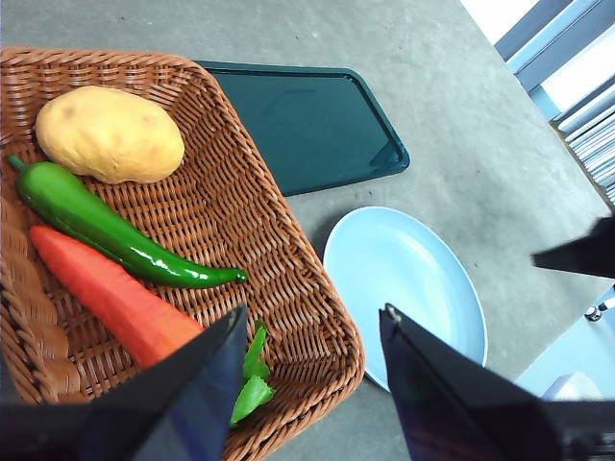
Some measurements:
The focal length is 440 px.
### Estimate the straight-line distance from the gripper tips to the green pepper at (110, 231). Roughly is fine.
Approximately 201 millimetres.

### how much to nudge the hand left or right for the carrot at (110, 292)
Roughly is fine.
Should be 123 millimetres to the left.

### What distance along the pointing axis separates the jaws from the carrot at (110, 292)? Roughly is fine.
Close to 120 millimetres.

